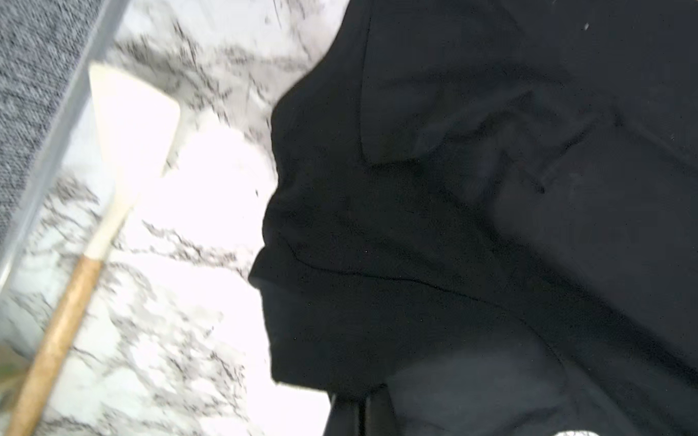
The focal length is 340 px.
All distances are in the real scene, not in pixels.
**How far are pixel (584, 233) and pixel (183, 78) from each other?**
34.3 cm.

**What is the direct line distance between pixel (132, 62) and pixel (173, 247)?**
15.0 cm.

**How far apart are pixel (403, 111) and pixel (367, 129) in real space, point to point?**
3.1 cm.

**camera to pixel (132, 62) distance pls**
28.6 cm.

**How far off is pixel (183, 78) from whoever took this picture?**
28.4 cm.

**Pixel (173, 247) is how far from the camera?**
28.6 cm.

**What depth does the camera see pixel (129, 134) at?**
25.9 cm.

